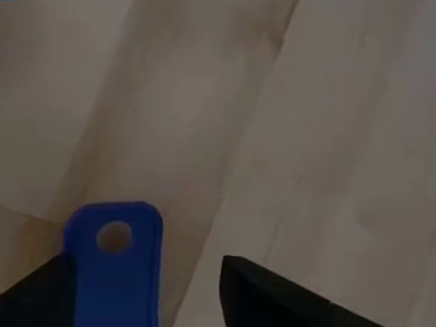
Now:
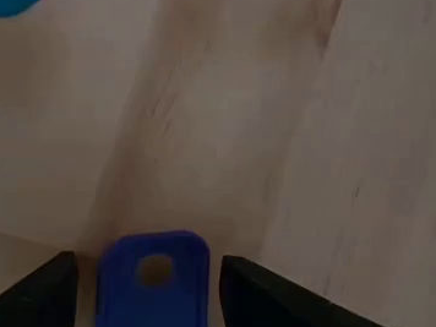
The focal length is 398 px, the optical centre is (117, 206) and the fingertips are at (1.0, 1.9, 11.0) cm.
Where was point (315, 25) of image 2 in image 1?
[270, 30]
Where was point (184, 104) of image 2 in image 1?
[149, 92]
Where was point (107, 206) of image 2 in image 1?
[75, 178]
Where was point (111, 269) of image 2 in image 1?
[75, 234]
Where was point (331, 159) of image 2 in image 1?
[274, 150]
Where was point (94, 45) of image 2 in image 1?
[73, 32]
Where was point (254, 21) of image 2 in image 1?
[217, 23]
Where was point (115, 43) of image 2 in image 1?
[92, 32]
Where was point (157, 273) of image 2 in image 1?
[116, 240]
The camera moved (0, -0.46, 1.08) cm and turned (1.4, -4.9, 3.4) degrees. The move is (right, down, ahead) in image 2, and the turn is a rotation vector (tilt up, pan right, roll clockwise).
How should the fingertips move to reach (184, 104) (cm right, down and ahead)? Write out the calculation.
Match in image 1: (149, 92)
Lens distortion: small
Without the rotation = (149, 92) rotated by (-1.4, 4.9, -3.4) degrees = (177, 99)
Shift in x = 177 - 184 = -7 px, too small to triangulate
Depth ≈ 10.0 cm
Right of the camera = (x - centre x) × depth / focal length = (184 - 117) × 10.0 / 398 = 1.7 cm
Down from the camera = (y - centre y) × depth / focal length = (104 - 206) × 10.0 / 398 = -2.6 cm
Offset = (right, down, depth) - fingertips = (1.7, -2.6, 10.0) - (1.0, 1.9, 11.0) = (0.7, -4.5, -1.0) cm
Would closing now pinch that exact spot? no
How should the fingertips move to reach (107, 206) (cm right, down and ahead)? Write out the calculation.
Match in image 1: (75, 178)
Lens distortion: small
Without the rotation = (75, 178) rotated by (-1.4, 4.9, -3.4) degrees = (108, 189)
Shift in y = 189 - 206 = -17 px
Pixels from centre = 189 - 206 = -17 px
Depth = (focal length × move down - pixels from centre × move ahead) / shift = (398 × (-0.46) - (-17) × 1.08) / (-17) = (-183.08 - (-18.36)) / (-17) = -164.72 / (-17) = 9.7 cm
Right of the camera = (x - centre x) × depth / focal length = (107 - 117) × 9.7 / 398 = -0.2 cm
Down from the camera = (y - centre y) × depth / focal length = (206 - 206) × 9.7 / 398 = 0.0 cm
Offset = (right, down, depth) - fingertips = (-0.2, 0.0, 9.7) - (1.0, 1.9, 11.0) = (-1.2, -1.9, -1.3) cm
Would closing now pinch that exact spot? no
